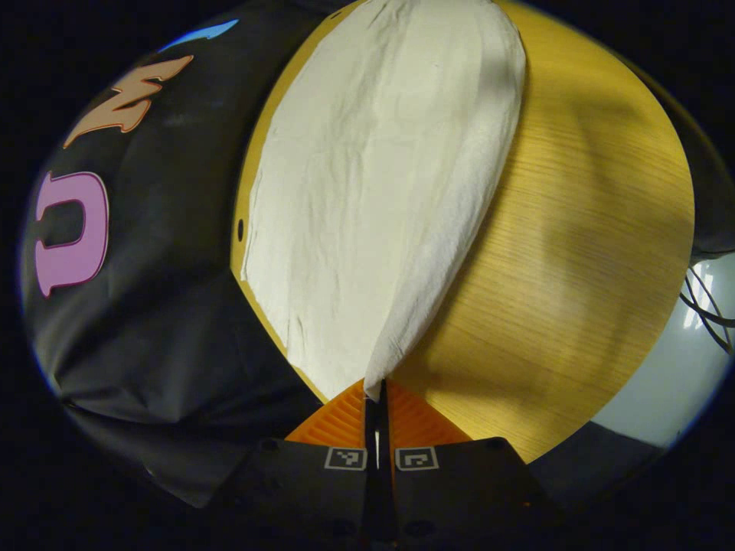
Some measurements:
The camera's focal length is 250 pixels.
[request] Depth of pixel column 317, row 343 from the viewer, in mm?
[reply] About 224 mm.
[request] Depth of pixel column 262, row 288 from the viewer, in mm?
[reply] About 354 mm.
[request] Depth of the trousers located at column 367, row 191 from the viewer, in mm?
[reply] About 153 mm.
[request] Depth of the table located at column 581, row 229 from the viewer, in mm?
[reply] About 67 mm.
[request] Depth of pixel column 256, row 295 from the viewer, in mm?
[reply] About 387 mm.
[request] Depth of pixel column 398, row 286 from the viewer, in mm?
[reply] About 135 mm.
